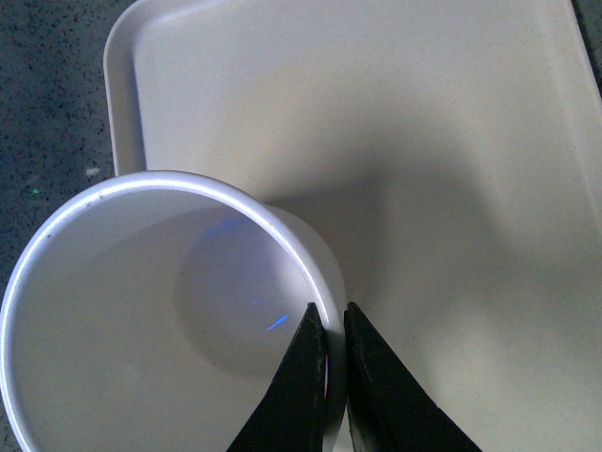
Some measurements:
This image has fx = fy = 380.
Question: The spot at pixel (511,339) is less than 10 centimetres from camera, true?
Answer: nope

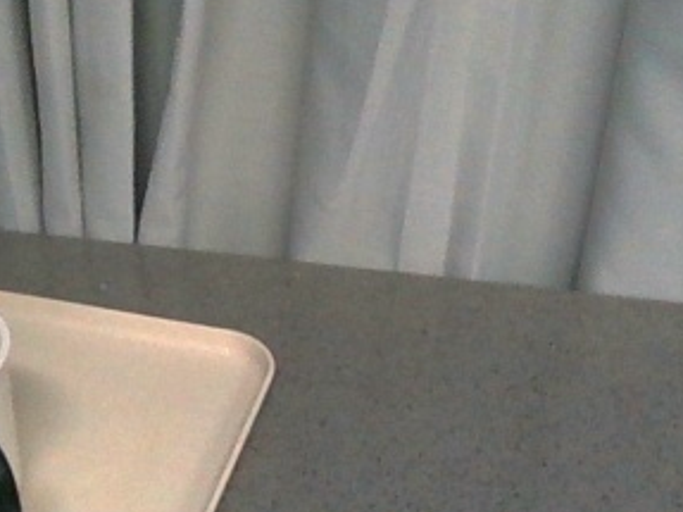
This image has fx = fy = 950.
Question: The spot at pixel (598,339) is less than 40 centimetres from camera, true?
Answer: nope

